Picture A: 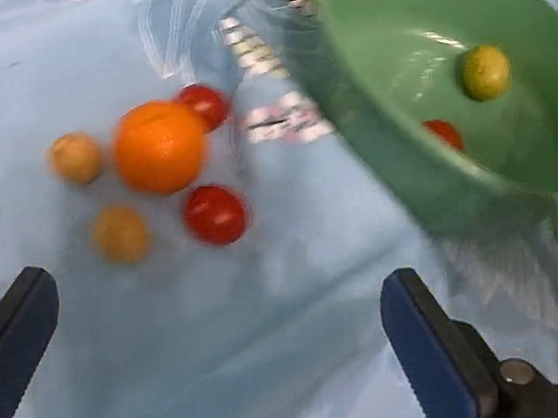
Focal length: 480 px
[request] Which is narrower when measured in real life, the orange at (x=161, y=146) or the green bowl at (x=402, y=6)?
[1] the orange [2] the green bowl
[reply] 1
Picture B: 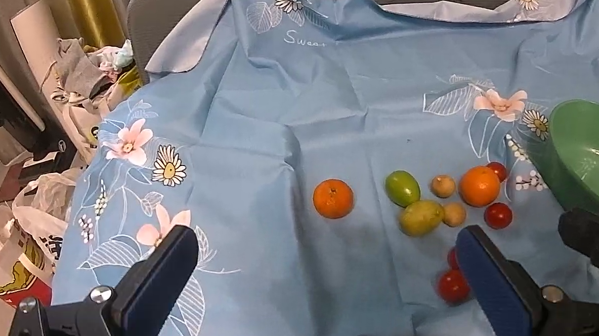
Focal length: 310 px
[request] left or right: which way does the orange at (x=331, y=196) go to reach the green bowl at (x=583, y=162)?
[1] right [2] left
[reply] 1
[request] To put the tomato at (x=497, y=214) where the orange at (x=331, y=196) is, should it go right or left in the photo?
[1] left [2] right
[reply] 1
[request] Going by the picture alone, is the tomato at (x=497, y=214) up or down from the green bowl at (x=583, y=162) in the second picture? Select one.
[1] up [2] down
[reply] 2
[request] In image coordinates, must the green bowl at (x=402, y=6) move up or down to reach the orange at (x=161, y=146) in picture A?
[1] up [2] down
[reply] 2
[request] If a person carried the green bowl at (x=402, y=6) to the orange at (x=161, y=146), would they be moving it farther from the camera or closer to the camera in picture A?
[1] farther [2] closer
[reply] 2
